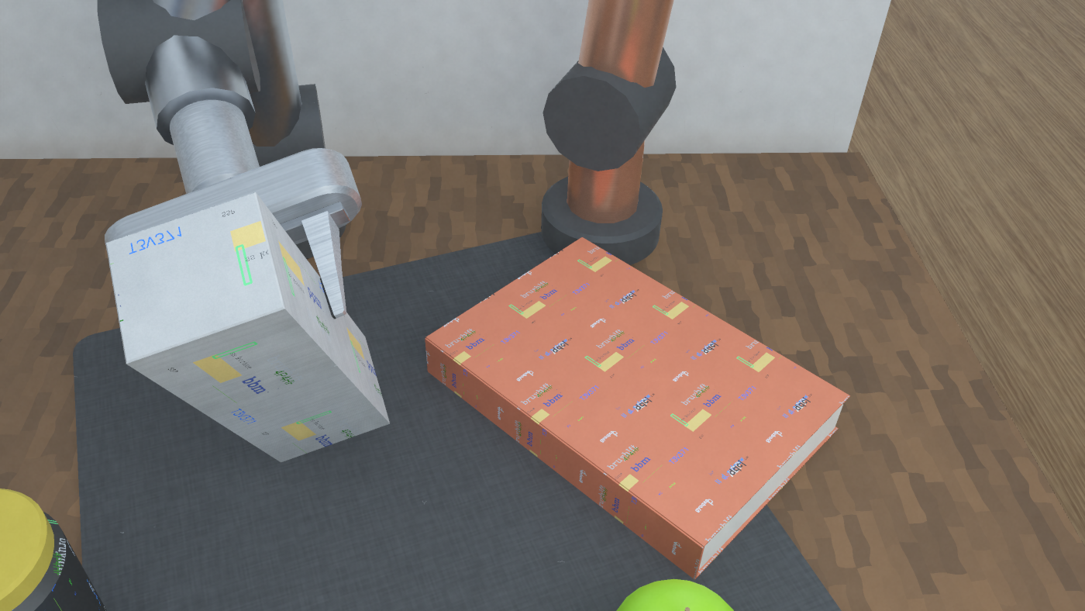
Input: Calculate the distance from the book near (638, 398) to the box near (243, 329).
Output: approximately 0.29 m
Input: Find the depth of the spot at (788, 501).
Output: approximately 0.61 m
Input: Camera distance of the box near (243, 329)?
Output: approximately 0.42 m
